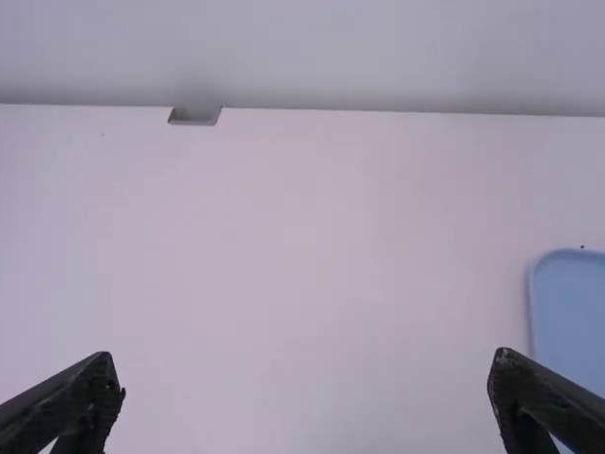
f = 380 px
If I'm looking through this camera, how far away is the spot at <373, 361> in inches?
11.9

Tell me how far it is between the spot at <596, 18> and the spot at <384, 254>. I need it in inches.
11.3

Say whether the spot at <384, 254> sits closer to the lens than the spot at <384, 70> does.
yes

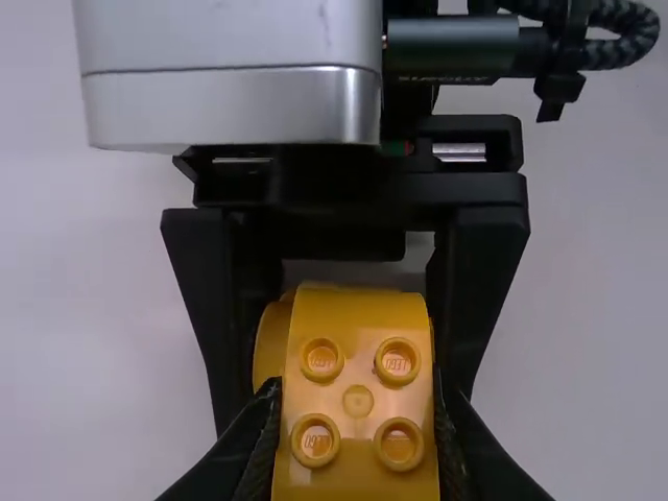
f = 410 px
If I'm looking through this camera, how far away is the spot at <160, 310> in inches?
6.7

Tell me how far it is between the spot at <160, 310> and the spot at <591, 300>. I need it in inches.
7.1

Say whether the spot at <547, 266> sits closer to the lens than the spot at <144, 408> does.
no

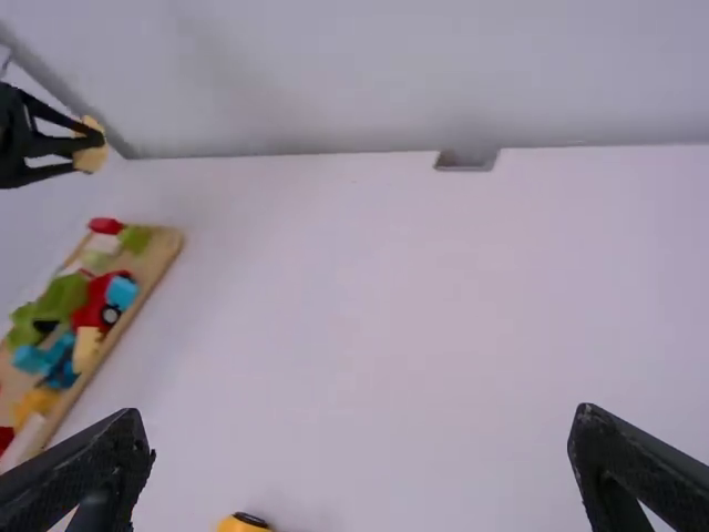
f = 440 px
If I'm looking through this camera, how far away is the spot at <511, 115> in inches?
16.9

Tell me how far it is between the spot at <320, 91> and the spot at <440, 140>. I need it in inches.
6.1

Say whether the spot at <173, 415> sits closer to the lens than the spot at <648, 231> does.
no

